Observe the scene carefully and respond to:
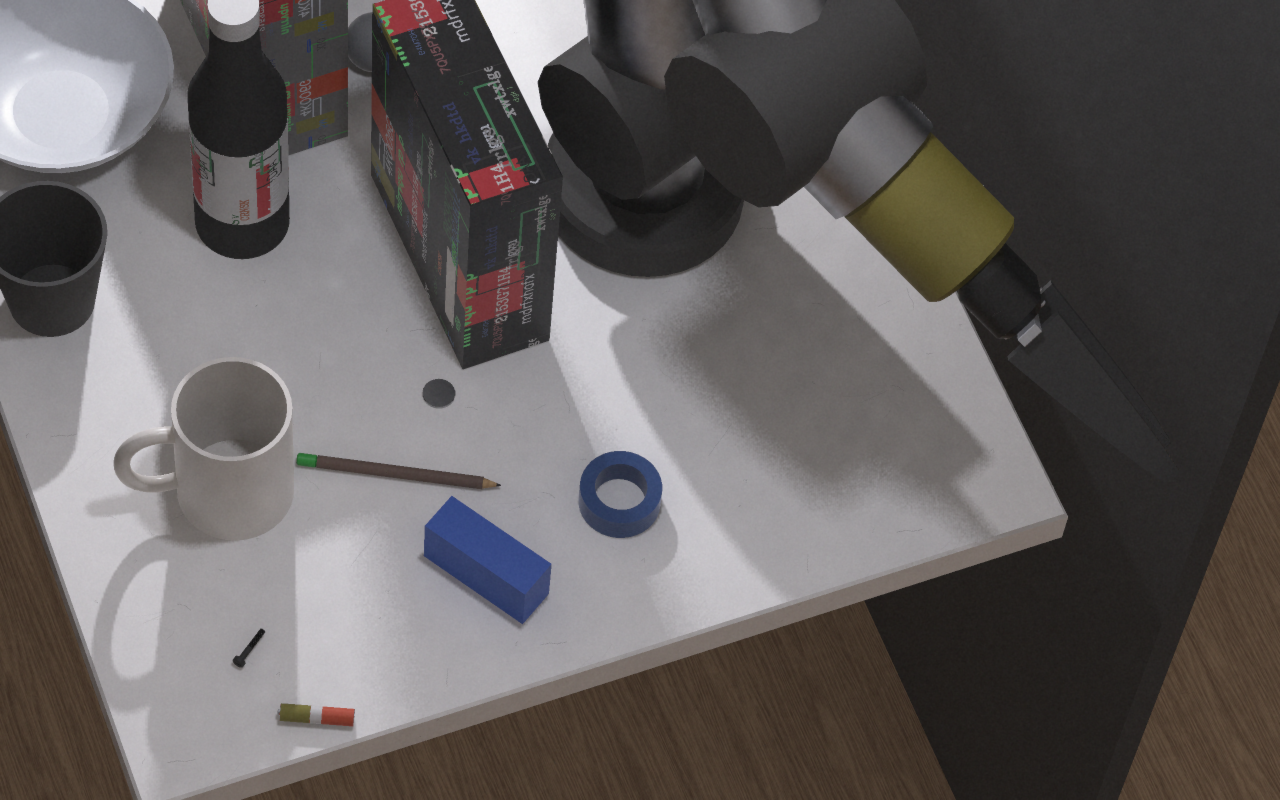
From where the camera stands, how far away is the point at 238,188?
2489 millimetres

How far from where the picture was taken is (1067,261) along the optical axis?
8.705 feet

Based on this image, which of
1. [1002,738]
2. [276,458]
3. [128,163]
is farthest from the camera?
[1002,738]

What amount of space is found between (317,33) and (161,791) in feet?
1.572

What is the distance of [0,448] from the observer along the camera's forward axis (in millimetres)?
3364

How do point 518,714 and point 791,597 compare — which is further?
point 518,714

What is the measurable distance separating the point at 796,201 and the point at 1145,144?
252 mm

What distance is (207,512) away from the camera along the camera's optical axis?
7.981ft

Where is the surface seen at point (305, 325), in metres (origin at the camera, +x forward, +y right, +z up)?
(2.537, -0.209, 0.047)

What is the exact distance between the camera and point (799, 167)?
2.192m

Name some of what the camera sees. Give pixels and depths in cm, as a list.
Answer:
- block [487, 559]: 241.7 cm
- cup [50, 256]: 253.7 cm

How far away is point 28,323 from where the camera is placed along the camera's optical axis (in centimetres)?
250.8

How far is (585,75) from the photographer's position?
96.06 inches

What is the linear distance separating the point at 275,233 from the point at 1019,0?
49.8cm

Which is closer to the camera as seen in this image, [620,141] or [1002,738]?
[620,141]

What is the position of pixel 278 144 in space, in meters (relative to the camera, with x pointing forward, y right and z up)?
(2.472, -0.220, 0.156)

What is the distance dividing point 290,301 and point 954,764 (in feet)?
2.960

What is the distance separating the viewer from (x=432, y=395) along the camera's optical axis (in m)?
2.514
